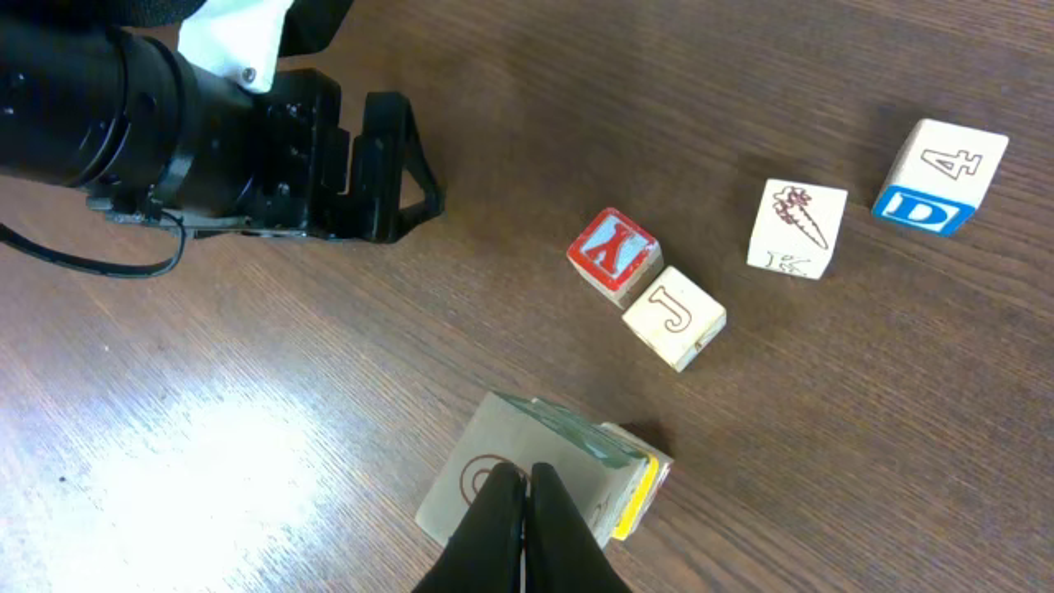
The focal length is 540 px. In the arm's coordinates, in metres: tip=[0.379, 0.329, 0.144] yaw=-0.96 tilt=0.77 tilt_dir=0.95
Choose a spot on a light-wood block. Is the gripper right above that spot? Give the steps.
Light-wood block: pixel (676, 315)
Spot straight below the gripper: (629, 469)
Gap right in the picture ≈ 0.026 m
Gap up in the picture ≈ 0.061 m
Picture right, in the arm's axes = (cos(yaw), sin(yaw)) = (cos(-0.96), sin(-0.96)) = (0.574, -0.819)
Picture up, in the arm's axes = (-sin(yaw), cos(yaw)) = (0.819, 0.574)
Move = gap right · picture right + gap up · picture up = 0.026 · (0.574, -0.819) + 0.061 · (0.819, 0.574) = (0.065, 0.014) m
Goal = tip + move = (0.379, 0.329) + (0.065, 0.014) = (0.444, 0.343) m
Distance to move = √(0.065² + 0.014²) = 0.066 m
Lined up (within 0.02 m)? 0.066 ≥ 0.02, so no
